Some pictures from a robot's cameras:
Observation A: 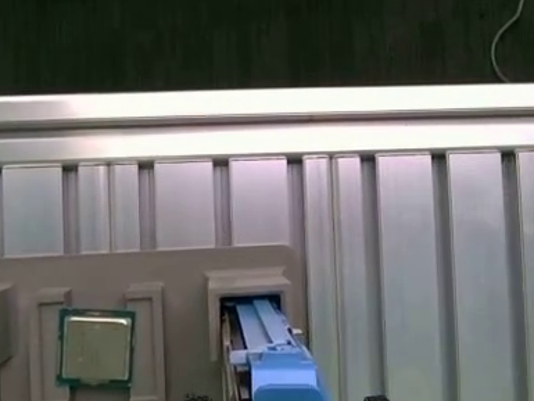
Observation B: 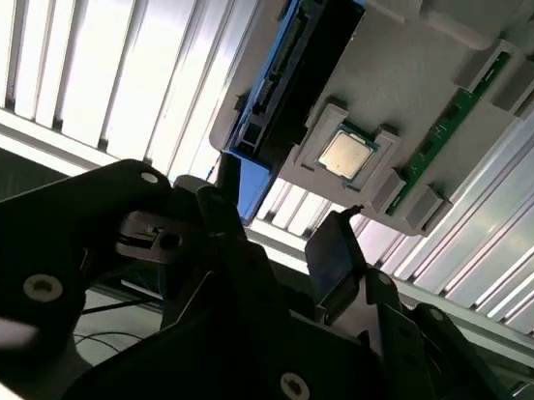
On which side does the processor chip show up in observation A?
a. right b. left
b.
